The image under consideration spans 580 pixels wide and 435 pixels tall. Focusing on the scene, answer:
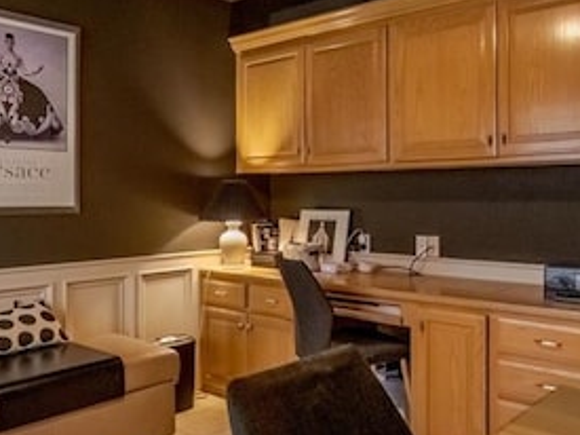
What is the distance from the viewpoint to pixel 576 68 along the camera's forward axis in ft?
8.62

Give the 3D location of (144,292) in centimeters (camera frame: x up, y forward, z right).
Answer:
(-46, 385, -87)

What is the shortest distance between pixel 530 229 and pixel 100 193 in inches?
93.8

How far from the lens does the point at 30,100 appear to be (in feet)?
11.1

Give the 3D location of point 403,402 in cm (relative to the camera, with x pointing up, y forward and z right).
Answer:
(-92, 308, 58)

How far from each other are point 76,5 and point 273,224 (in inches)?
70.9

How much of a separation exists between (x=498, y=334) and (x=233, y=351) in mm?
1756

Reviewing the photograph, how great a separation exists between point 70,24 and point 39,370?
188 cm

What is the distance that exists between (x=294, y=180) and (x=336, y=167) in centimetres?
70

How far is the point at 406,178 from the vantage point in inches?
143

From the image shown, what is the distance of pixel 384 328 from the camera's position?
3.24 meters

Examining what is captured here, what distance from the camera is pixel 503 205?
321 centimetres

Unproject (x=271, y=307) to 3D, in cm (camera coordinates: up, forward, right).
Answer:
(-52, 359, -10)

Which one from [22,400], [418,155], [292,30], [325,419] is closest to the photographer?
[325,419]

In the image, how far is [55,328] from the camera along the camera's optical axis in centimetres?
324

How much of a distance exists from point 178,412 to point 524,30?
2829 millimetres

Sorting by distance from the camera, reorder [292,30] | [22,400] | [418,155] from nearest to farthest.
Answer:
[22,400]
[418,155]
[292,30]

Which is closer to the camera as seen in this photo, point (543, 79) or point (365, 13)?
point (543, 79)

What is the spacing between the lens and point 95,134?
3.66 metres

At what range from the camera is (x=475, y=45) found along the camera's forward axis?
296cm

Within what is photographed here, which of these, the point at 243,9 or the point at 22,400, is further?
the point at 243,9

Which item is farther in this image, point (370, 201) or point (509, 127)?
point (370, 201)

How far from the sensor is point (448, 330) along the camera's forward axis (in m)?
2.78
